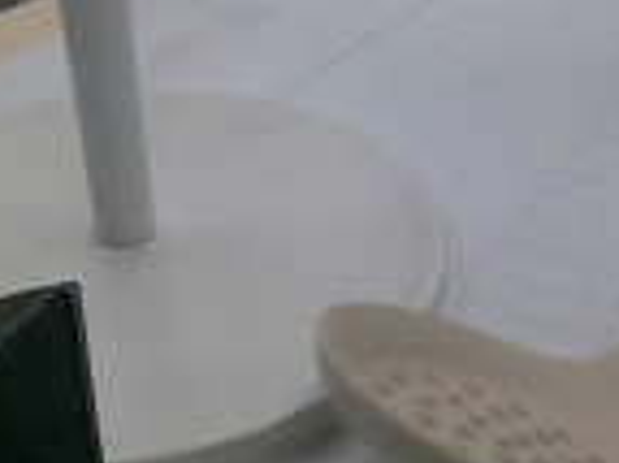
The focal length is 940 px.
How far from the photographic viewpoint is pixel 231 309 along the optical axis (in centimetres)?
28.6

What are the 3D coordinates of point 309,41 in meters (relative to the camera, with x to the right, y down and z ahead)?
(0.002, -0.097, 0.491)

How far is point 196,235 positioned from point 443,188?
0.10 m

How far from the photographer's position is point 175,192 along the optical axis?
34.3cm

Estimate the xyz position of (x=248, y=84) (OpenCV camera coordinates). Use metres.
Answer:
(-0.026, -0.068, 0.447)

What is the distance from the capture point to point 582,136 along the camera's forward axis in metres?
0.40

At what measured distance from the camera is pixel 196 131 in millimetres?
381

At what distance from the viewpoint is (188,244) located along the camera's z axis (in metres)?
0.32

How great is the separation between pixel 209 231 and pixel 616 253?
0.14 m

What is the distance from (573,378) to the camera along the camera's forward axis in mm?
249

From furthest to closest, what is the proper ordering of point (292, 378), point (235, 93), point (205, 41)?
point (205, 41) > point (235, 93) > point (292, 378)

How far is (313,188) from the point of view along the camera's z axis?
1.133 ft

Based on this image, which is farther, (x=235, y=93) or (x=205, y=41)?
(x=205, y=41)

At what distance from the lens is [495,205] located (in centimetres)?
35.5

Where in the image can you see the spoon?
(530, 439)

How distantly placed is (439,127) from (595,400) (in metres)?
0.19

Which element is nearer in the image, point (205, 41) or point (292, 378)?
point (292, 378)

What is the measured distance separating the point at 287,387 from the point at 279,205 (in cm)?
9.4
